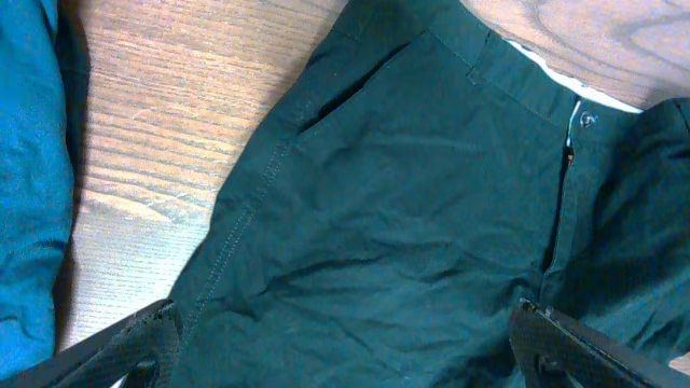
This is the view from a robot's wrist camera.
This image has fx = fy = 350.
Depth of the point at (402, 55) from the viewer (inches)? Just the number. 12.3
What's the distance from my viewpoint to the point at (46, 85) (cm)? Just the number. 24.4
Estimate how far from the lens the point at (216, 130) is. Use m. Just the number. 0.289
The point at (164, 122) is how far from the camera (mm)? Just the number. 281
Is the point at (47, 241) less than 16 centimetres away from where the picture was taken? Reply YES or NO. NO
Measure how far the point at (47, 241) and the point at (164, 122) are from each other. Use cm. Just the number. 12.2
